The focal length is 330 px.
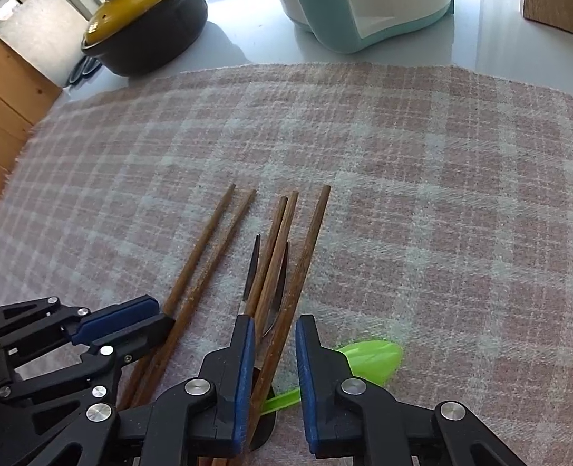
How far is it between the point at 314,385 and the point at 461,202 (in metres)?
0.132

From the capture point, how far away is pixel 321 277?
0.169 m

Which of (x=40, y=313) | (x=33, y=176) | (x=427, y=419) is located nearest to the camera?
(x=427, y=419)

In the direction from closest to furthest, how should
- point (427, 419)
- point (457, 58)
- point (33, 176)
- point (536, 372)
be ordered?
1. point (427, 419)
2. point (536, 372)
3. point (457, 58)
4. point (33, 176)

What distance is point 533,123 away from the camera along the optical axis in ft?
0.526

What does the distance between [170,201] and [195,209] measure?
27 millimetres

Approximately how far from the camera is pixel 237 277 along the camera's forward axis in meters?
0.184

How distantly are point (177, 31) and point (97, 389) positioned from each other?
346 mm

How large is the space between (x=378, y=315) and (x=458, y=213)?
0.070 meters

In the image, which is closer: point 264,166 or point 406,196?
point 406,196

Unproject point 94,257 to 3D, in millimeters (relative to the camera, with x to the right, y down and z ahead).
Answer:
(-157, 19, 231)

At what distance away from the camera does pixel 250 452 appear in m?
0.140

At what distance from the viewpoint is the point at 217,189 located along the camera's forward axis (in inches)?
8.46

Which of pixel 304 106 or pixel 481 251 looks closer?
pixel 481 251

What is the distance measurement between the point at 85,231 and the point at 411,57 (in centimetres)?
30.9

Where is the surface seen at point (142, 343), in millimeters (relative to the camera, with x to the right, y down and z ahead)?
(-78, 60, 156)

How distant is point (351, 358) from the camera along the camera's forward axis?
0.421ft

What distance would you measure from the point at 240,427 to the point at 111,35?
356mm

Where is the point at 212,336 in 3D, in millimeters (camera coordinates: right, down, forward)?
(-42, 59, 174)

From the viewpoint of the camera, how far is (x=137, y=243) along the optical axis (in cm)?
22.0

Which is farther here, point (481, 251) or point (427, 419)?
point (481, 251)

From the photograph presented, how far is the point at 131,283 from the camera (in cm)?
20.8

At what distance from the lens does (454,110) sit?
0.599ft
